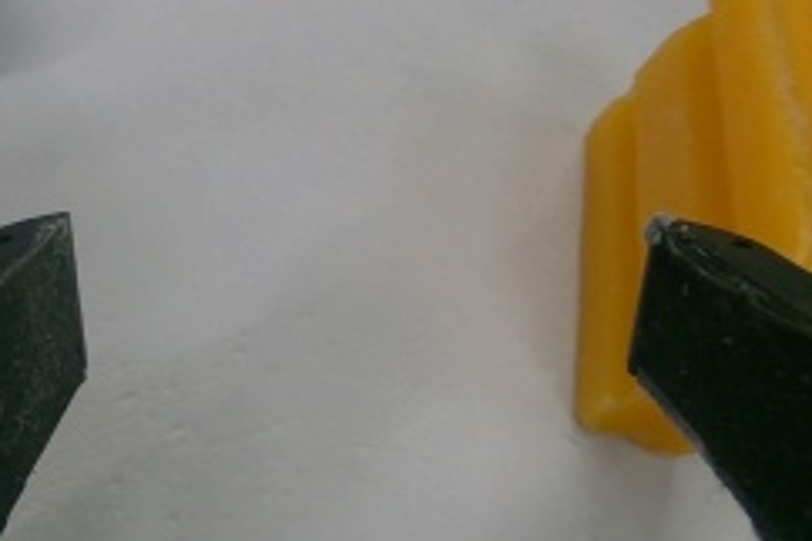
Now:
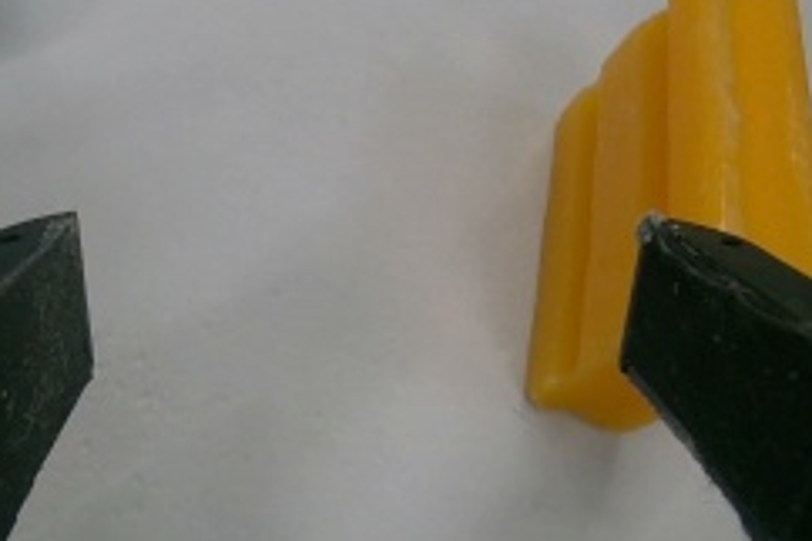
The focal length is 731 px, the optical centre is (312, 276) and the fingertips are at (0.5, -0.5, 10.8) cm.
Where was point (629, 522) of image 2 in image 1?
out of view
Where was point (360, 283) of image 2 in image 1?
[394, 302]
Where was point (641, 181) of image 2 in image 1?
[695, 189]
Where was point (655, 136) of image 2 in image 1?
[709, 143]
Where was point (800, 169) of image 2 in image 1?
out of view
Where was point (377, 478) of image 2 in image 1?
[421, 506]
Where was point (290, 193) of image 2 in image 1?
[316, 209]
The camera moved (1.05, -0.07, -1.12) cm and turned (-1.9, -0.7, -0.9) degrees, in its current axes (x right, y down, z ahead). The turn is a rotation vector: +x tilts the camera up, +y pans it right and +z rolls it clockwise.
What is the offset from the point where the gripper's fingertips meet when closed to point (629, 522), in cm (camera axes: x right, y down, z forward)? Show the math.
Same point in image 1: out of view, so can't triangulate
Depth by eye ~ 18.1 cm
Right of the camera = (x - centre x) * depth / focal length = (629 - 312) * 18.1 / 731 = 7.8 cm
Down from the camera = (y - centre y) * depth / focal length = (522 - 276) * 18.1 / 731 = 6.1 cm
From the fingertips = (right, down, depth) - fingertips = (7.8, 6.1, 18.1) - (0.5, -0.5, 10.8) = (7.3, 6.6, 7.3) cm
Between the fingers? no
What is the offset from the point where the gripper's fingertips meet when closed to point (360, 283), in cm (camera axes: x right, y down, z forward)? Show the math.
Same point in image 1: (394, 302)
Lens distortion: small
With the camera's turn undone = (394, 302) rotated by (1.9, 0.7, 0.9) degrees = (403, 279)
Disparity in x = 403 - 360 = 43 px
Pixels from centre = 403 - 312 = 91 px
Depth = (focal length * move right - pixels from centre * move ahead) / disparity = (731 * 1.05 - 91 * (-1.12)) / 43 = (767.55 - (-101.92)) / 43 = 869.47 / 43 = 20.2 cm
Right of the camera = (x - centre x) * depth / focal length = (360 - 312) * 20.2 / 731 = 1.3 cm
Down from the camera = (y - centre y) * depth / focal length = (283 - 276) * 20.2 / 731 = 0.2 cm
From the fingertips = (right, down, depth) - fingertips = (1.3, 0.2, 20.2) - (0.5, -0.5, 10.8) = (0.8, 0.7, 9.4) cm
Between the fingers? no
